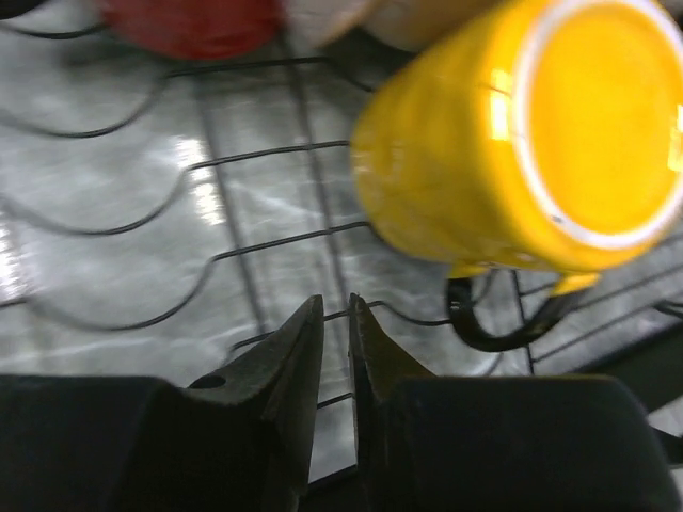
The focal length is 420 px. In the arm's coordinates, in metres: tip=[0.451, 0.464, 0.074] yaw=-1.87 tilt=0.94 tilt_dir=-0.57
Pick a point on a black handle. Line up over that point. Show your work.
Black handle: at (556, 306)
Going straight down, the gripper lands at: (303, 296)
Error right in the image ≈ 0.062 m
Error up in the image ≈ 0.001 m
Image right, in the arm's axes = (cos(yaw), sin(yaw)) = (cos(-1.87), sin(-1.87)) = (-0.295, -0.956)
Image up, in the arm's axes = (-sin(yaw), cos(yaw)) = (0.956, -0.295)
Move = error right * image right + error up * image up = 0.062 * (-0.295, -0.956) + 0.001 * (0.956, -0.295) = (-0.017, -0.060) m
New position = tip + move = (0.451, 0.464) + (-0.017, -0.060) = (0.434, 0.404) m
Distance to move = sqrt((-0.017)^2 + (-0.060)^2) = 0.062 m
Already lined up (within 0.02 m)? 0.062 >= 0.02, so no
